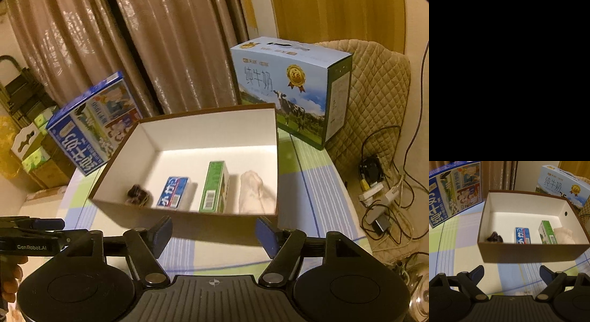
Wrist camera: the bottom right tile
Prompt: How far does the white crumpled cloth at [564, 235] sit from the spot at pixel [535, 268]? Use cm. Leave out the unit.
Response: 16.3

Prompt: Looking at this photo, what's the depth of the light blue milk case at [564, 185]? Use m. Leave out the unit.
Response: 0.406

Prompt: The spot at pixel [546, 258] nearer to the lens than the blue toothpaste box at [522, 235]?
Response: yes

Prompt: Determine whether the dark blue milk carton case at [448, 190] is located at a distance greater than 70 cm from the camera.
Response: no

